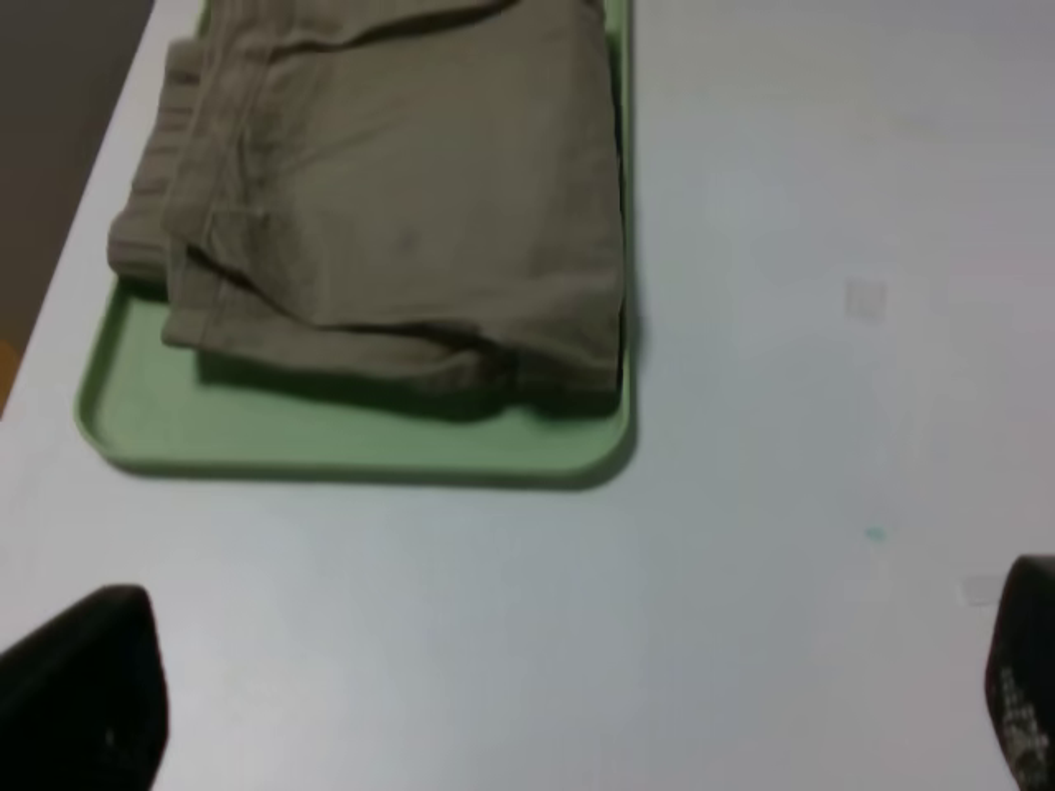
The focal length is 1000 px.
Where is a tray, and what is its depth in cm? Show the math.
Location: (159, 411)
Endpoints: (87, 371), (632, 446)
Span in the image = √((632 − 87)² + (446 − 371)²) = 550 px
Actual span ≈ 26.8 cm
Depth = focal length × actual span / span in the image = 1000 × 26.8 / 550 = 48.7 cm
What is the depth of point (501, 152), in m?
0.516
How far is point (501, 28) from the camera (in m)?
0.563
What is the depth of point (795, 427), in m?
0.477
